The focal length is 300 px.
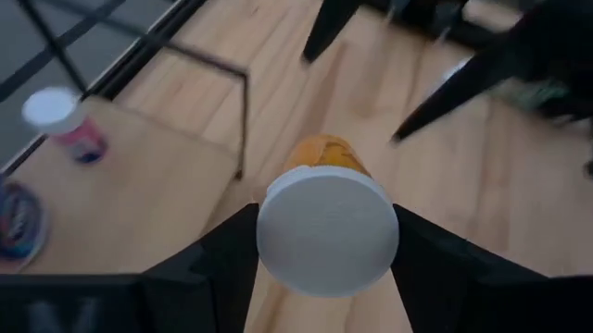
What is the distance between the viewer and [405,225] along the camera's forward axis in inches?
3.48

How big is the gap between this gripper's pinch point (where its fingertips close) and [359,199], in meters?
0.02

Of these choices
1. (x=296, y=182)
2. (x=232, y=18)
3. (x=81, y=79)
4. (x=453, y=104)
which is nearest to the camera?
(x=296, y=182)

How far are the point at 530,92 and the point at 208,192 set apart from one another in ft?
1.84

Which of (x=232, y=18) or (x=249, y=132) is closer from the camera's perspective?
(x=249, y=132)

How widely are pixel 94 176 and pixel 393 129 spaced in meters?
0.40

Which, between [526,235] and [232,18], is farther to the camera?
[232,18]

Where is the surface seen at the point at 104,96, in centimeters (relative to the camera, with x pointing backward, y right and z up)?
(-38.8, -25.3, 9.5)

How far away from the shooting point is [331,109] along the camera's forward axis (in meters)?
0.46

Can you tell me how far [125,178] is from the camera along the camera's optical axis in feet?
1.03

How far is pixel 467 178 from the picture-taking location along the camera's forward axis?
44.6 centimetres

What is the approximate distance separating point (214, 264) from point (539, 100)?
0.64 metres

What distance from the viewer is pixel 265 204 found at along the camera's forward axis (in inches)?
3.67

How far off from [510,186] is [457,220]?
0.12m

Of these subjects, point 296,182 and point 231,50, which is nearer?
point 296,182

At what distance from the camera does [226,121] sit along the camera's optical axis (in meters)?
0.42

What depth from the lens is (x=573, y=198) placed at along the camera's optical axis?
1.515ft

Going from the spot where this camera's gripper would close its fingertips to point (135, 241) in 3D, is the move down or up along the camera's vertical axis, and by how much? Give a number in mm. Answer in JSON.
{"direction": "down", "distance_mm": 51}

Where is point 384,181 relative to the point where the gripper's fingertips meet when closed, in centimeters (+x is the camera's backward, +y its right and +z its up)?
(-31.0, 10.9, 0.2)

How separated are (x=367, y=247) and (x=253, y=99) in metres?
0.39

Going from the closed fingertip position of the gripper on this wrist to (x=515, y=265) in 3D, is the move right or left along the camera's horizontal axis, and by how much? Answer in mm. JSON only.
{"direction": "right", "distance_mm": 37}

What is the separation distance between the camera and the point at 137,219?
0.978ft

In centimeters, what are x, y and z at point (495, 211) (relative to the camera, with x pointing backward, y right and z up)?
(-42.8, 28.3, -6.0)

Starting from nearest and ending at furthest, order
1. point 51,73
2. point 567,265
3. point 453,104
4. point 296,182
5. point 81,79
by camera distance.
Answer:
point 296,182 → point 453,104 → point 81,79 → point 567,265 → point 51,73

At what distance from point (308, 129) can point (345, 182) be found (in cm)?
35.3

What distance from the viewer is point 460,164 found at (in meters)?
0.46

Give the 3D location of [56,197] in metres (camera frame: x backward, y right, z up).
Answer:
(-0.293, -0.238, -0.028)
